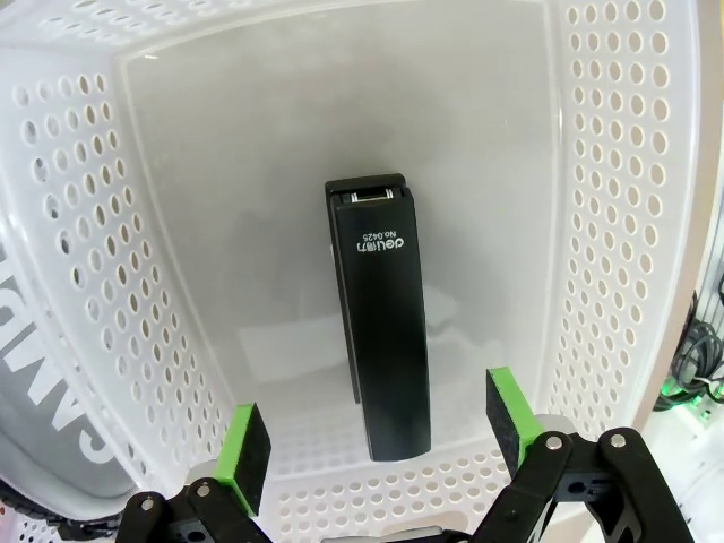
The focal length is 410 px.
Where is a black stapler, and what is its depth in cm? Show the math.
Position in the image: (379, 328)
Opposite edges: (344, 323), (425, 312)
Span in pixels = √((425 − 344)² + (323 − 312)²) = 82 px
Real span ≈ 3.0 cm
Depth = focal length × real span / span in pixels = 410 × 3.0 / 82 = 15.0 cm
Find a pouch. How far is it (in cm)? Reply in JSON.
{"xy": [51, 386], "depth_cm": 14.8}
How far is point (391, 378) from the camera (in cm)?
15.6
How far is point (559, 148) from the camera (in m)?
0.169
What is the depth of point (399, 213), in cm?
13.8
